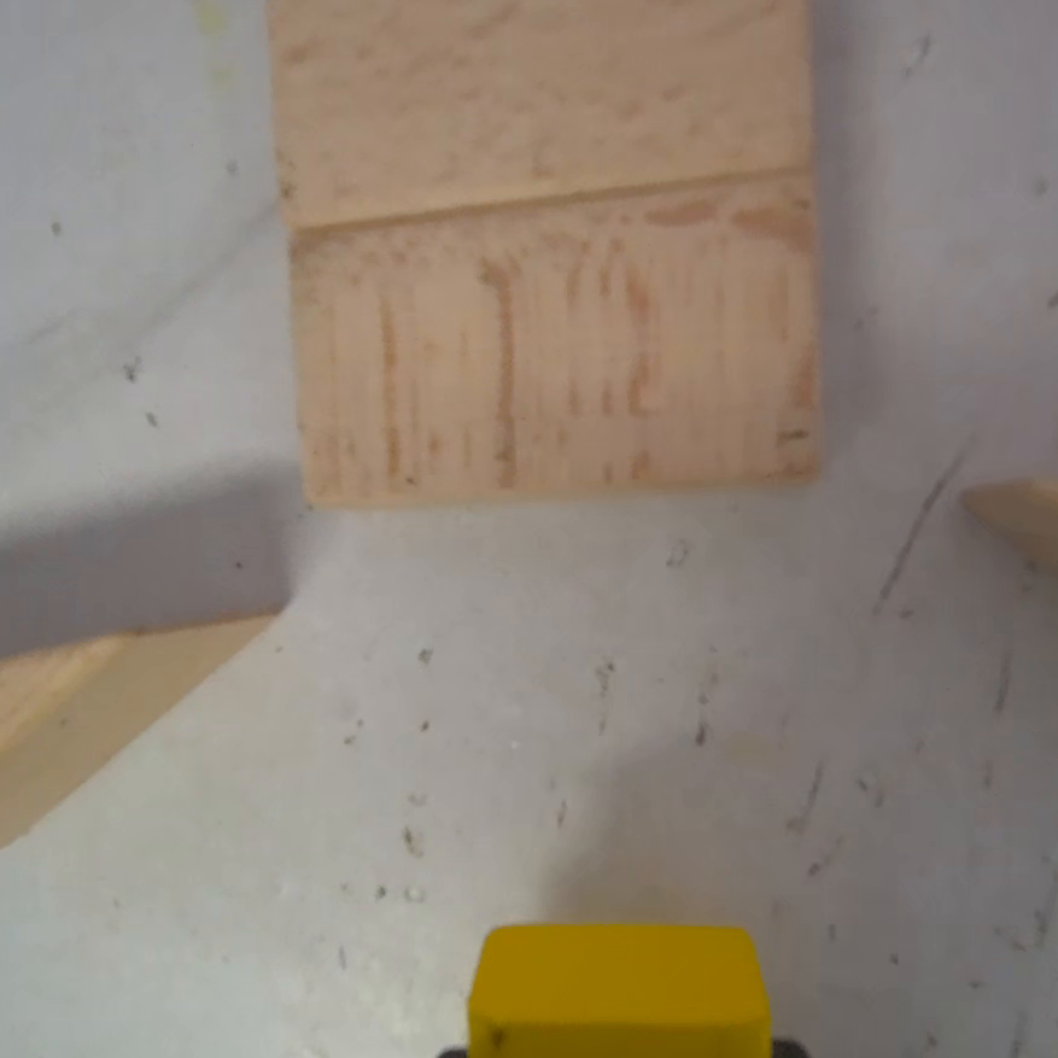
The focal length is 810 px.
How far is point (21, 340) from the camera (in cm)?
11.7
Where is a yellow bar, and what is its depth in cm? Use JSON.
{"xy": [614, 997], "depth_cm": 8.1}
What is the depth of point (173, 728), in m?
0.118
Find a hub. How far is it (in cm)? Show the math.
Location: (553, 221)
Edges: (283, 216), (815, 200)
Span in pixels = sqrt((815 - 283)**2 + (216 - 200)**2) = 532 px
True span ~ 6.0 cm
Depth = focal length * true span / span in pixels = 810 * 6.0 / 532 = 9.1 cm
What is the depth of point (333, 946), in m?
0.118
